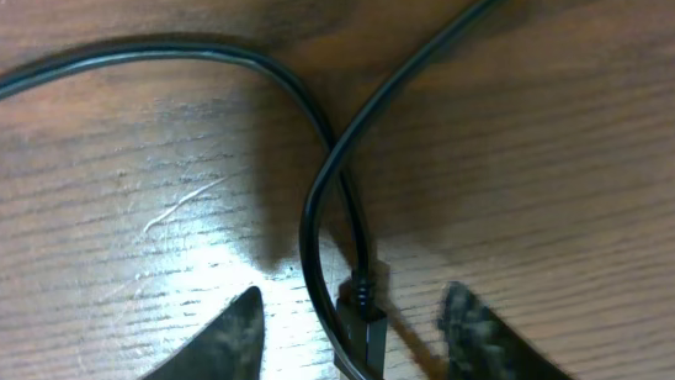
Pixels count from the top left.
- In this picture, how far from the camera is the spot at pixel [614, 38]?
- Estimated at 10cm.
- camera to the spot at pixel [333, 338] distance pls
- 11cm from the camera.
- Depth to the spot at pixel [424, 131], please.
- 10cm, roughly.
- how far away is the spot at pixel [308, 333] from the camera in this shot
- I'd say 12cm.
- Camera distance of the spot at pixel [530, 330]?
- About 12cm from the camera.
- How far from the spot at pixel [217, 133] is the spot at pixel [567, 174]?
- My estimate is 9cm.
- what is distance of the spot at pixel [217, 133] to the camera
- Close to 10cm.
- How long would a straight line from the spot at pixel [614, 38] to the spot at pixel [333, 338] be?
- Around 10cm.
